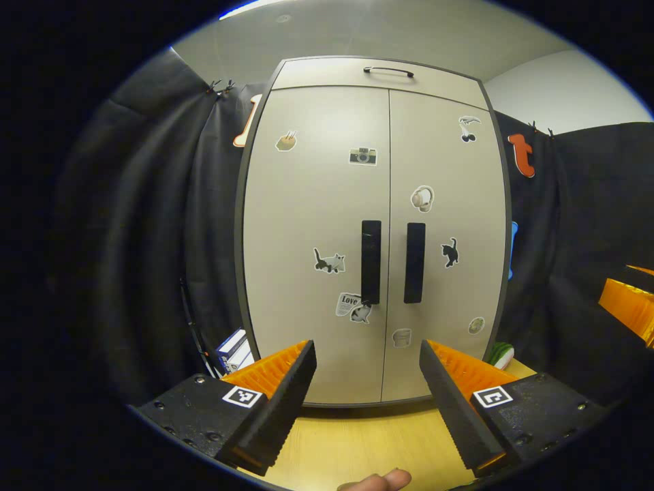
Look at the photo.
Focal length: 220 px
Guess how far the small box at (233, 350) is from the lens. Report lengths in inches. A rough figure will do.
18
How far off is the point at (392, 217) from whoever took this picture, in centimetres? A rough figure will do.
34
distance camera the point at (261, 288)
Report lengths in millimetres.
364
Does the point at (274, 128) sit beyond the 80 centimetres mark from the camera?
no
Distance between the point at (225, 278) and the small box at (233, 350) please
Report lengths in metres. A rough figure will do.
0.36
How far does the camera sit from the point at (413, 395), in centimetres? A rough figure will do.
37
